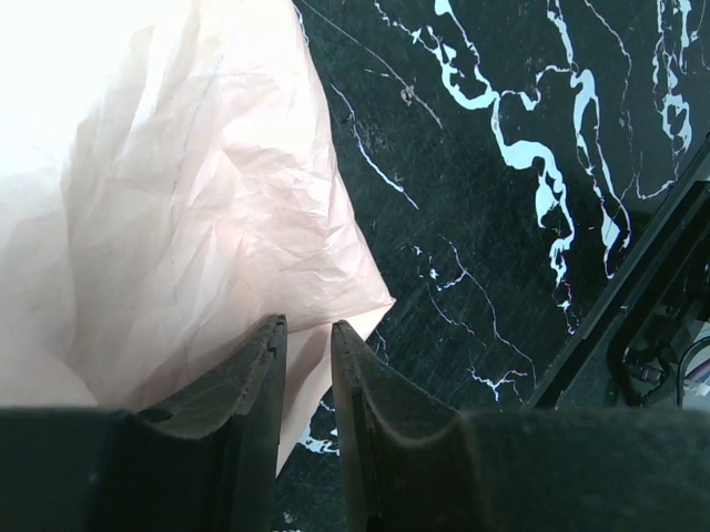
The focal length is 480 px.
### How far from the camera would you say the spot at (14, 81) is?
9.5 cm

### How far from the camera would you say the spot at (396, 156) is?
16.4 cm

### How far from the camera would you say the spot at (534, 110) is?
20.1 cm

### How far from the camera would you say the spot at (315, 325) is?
14.9 cm

